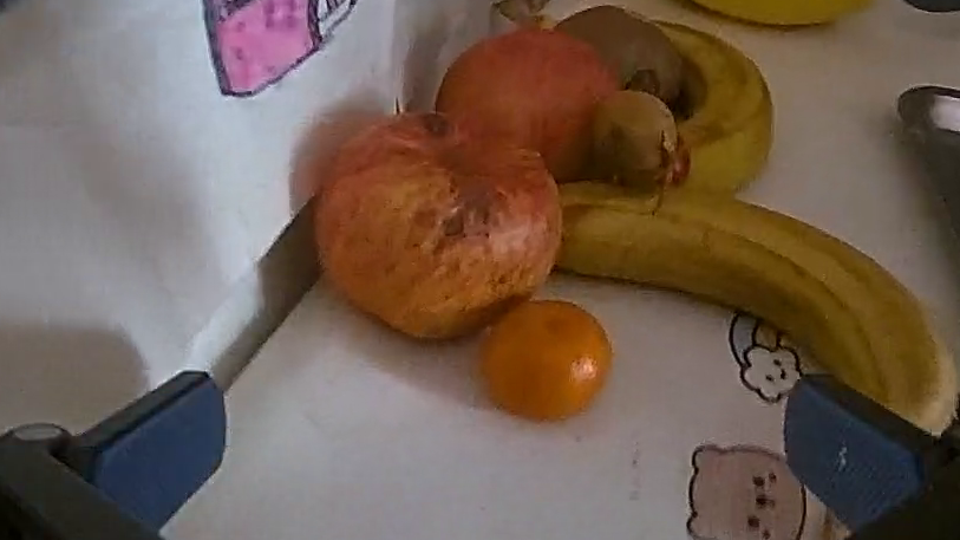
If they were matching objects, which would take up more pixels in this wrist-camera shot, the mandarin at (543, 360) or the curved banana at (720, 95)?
the mandarin

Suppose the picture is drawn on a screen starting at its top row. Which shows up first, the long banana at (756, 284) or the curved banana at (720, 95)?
the curved banana

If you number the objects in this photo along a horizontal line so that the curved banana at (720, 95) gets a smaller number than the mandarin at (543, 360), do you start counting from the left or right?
right

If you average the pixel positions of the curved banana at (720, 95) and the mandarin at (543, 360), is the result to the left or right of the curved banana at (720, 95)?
left

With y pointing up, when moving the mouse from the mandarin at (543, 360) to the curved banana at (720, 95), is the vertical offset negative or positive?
positive

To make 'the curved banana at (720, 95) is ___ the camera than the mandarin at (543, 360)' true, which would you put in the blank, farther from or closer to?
farther from

